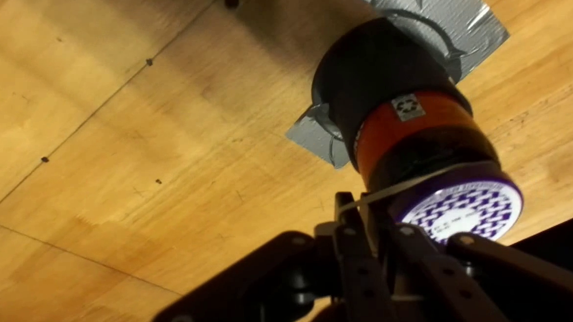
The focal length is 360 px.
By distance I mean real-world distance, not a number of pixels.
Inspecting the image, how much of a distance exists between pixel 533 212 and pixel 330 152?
27.9cm

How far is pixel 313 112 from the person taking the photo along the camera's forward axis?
28.6cm

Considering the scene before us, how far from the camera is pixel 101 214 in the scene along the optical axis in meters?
0.337

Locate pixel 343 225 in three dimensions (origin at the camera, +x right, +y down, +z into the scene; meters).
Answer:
(0.021, 0.024, 0.131)

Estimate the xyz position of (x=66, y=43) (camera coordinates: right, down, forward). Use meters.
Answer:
(-0.139, -0.074, 0.232)

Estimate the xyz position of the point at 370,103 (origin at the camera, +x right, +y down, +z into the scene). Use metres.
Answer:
(0.049, -0.034, 0.209)

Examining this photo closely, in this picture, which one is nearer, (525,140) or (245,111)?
(245,111)

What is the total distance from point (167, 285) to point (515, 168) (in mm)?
407

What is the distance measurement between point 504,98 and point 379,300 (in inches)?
11.06

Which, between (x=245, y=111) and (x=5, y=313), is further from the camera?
(x=5, y=313)

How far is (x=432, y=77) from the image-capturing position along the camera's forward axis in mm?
208

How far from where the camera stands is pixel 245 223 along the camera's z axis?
37.0 cm

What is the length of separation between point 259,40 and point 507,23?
6.92 inches

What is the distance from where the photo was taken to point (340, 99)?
235 millimetres

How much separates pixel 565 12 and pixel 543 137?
124mm

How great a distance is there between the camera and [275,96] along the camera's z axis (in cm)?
27.5

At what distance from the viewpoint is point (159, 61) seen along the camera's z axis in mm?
246

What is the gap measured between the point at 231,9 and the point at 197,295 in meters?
0.189

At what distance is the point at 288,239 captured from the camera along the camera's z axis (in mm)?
118

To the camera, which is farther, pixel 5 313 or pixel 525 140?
pixel 5 313

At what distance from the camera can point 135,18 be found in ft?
0.741

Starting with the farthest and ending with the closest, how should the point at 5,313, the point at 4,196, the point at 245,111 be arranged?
the point at 5,313 → the point at 4,196 → the point at 245,111

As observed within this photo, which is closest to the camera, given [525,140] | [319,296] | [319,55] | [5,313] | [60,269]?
[319,296]
